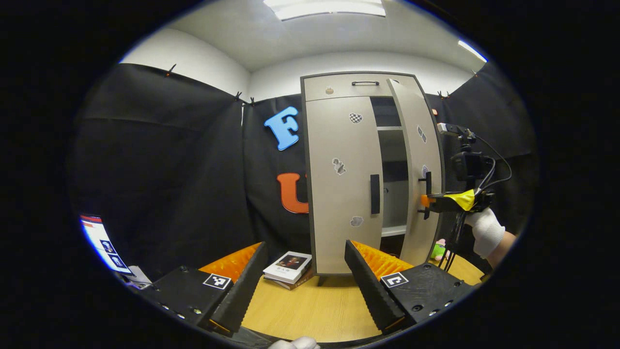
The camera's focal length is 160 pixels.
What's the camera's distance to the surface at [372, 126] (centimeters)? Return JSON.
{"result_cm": 47.6}

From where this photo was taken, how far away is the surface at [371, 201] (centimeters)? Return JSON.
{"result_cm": 46.8}

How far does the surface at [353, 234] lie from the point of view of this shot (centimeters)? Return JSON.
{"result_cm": 50.4}

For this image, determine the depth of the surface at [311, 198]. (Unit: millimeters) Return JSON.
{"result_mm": 521}

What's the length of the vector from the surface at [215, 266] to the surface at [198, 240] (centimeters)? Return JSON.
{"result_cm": 79.0}

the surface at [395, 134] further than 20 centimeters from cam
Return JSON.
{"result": true}

